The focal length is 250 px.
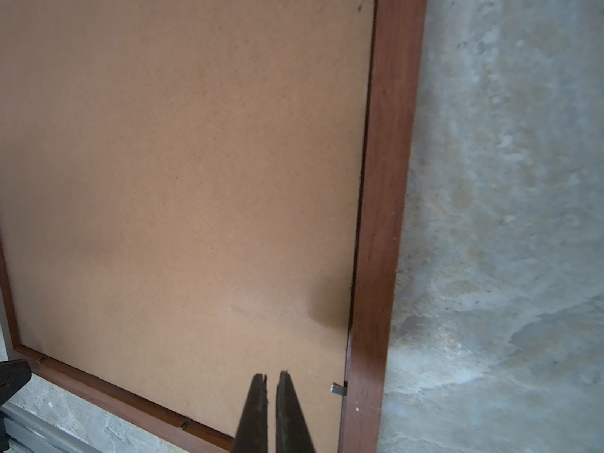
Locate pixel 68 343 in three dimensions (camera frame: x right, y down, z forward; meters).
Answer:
(-0.202, 0.094, 0.195)

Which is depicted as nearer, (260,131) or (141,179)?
(260,131)

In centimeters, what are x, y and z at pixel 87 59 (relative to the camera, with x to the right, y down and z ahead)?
(-12.9, -9.3, 14.5)

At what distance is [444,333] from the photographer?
115 millimetres

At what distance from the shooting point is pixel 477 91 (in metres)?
0.10

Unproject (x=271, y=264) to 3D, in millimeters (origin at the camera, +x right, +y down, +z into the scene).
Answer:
(-17, 19, 131)

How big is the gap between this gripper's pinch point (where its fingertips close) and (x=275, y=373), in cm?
5.3

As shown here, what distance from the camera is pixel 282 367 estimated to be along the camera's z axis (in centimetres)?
13.7

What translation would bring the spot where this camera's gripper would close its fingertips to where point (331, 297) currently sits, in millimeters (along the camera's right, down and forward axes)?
(25, -23, 36)

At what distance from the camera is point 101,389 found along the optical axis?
0.18m

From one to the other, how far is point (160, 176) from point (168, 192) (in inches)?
0.41

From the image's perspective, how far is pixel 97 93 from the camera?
0.15m

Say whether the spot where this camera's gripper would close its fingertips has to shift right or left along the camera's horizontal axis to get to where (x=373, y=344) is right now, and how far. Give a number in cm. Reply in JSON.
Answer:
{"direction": "right", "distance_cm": 4.2}

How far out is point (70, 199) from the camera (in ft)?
0.55

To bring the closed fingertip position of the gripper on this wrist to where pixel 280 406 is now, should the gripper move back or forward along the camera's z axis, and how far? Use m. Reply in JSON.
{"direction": "back", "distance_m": 0.018}

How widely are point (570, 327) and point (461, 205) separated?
0.06 meters

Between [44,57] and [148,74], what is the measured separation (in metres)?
0.09

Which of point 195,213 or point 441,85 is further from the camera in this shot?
point 195,213

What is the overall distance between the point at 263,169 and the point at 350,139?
1.68 inches

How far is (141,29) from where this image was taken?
13.4 cm

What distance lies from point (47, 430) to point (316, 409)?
1.077 feet

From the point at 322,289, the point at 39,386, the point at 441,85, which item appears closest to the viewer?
the point at 441,85

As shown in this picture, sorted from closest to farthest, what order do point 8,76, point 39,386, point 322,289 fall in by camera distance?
point 322,289
point 8,76
point 39,386

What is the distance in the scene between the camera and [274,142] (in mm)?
124

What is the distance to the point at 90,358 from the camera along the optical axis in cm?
18.7

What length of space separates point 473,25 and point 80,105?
8.13 inches

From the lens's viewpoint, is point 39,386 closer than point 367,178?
No
